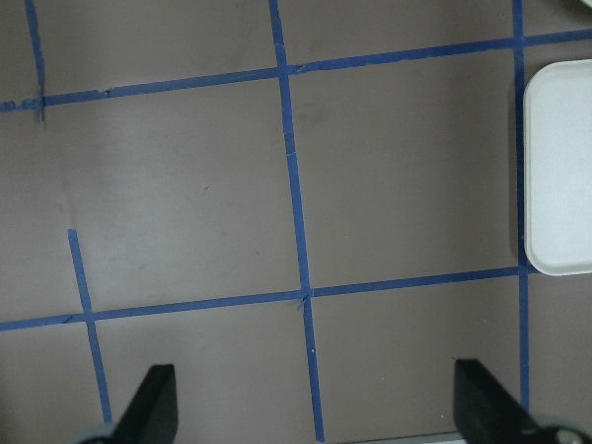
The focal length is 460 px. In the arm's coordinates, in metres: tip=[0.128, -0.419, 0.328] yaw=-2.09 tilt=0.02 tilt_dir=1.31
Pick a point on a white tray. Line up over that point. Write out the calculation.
White tray: at (557, 98)
Spot straight below the gripper: (295, 224)
Error right in the picture ≈ 0.273 m
Error up in the picture ≈ 0.127 m
Picture right, in the arm's axes = (cos(yaw), sin(yaw)) = (cos(-2.09), sin(-2.09)) = (-0.496, -0.868)
Picture up, in the arm's axes = (-sin(yaw), cos(yaw)) = (0.868, -0.496)
Move = error right * picture right + error up * picture up = 0.273 * (-0.496, -0.868) + 0.127 * (0.868, -0.496) = (-0.025, -0.300) m
New position = tip + move = (0.128, -0.419) + (-0.025, -0.300) = (0.103, -0.719) m
Distance to move = sqrt((-0.025)^2 + (-0.300)^2) = 0.301 m
Already lined up (within 0.02 m)? 0.301 >= 0.02, so no
